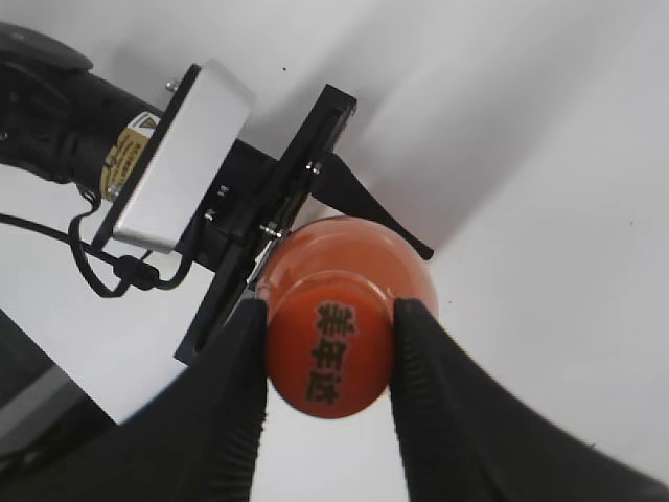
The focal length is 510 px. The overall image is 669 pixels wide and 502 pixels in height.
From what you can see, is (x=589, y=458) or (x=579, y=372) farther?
(x=579, y=372)

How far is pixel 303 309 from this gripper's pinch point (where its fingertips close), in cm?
1.5

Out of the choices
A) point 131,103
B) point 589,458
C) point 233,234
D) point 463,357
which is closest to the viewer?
point 589,458

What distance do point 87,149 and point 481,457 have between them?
0.239 metres

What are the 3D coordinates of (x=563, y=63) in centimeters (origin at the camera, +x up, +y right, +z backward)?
(10.5, 14.2, -32.4)

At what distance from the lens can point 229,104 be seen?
0.600 ft

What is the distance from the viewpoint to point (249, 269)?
10.21 inches

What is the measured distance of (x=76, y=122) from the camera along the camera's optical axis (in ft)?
0.806

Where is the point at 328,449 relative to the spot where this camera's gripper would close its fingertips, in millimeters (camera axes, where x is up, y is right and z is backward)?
(-123, -4, -230)

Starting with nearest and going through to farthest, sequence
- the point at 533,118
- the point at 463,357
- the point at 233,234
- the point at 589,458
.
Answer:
the point at 589,458 → the point at 463,357 → the point at 233,234 → the point at 533,118

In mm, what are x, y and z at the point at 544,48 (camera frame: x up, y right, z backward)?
(115, 130, -325)

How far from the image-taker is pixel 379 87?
1.111 feet

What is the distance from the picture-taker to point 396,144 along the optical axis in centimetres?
33.9

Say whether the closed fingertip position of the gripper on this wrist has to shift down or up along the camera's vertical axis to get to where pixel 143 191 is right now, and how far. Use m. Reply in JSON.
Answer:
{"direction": "up", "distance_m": 0.039}

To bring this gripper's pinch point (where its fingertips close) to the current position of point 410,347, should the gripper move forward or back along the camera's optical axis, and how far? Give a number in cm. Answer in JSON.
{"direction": "back", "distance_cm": 2.5}

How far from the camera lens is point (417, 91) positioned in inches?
13.21

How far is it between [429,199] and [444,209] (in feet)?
0.040

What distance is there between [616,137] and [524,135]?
0.055 meters

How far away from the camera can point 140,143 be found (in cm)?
24.5

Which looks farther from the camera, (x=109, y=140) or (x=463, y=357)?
(x=109, y=140)

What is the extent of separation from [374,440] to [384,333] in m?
0.264

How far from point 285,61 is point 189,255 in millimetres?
165

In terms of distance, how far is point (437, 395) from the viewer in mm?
80

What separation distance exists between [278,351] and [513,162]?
26.3 centimetres

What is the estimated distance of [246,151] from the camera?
246 millimetres

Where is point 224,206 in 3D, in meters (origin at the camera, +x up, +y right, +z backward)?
(0.011, -0.050, -0.229)

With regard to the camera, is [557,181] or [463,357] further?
[557,181]
